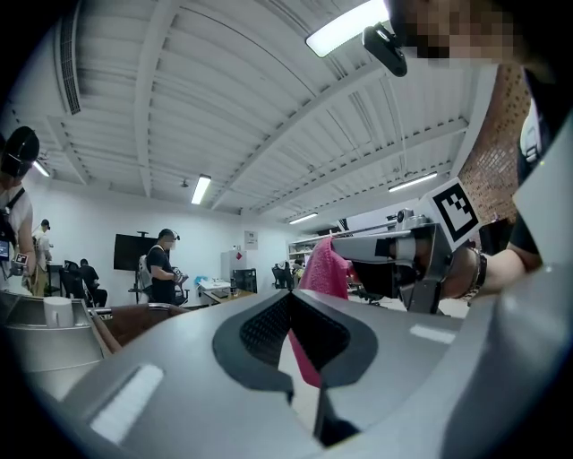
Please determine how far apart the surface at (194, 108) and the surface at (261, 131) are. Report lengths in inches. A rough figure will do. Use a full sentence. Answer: The surface at (194, 108) and the surface at (261, 131) are 40 inches apart.
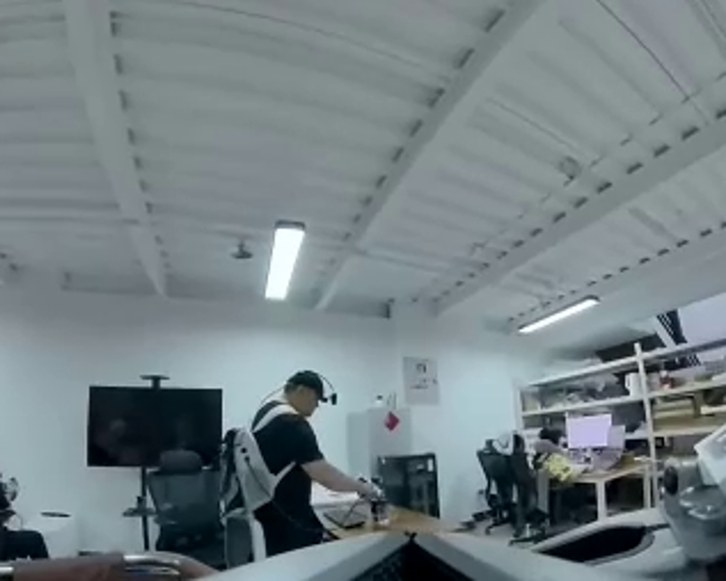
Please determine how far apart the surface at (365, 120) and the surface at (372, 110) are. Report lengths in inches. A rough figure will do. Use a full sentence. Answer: The surface at (365, 120) and the surface at (372, 110) are 3 inches apart.
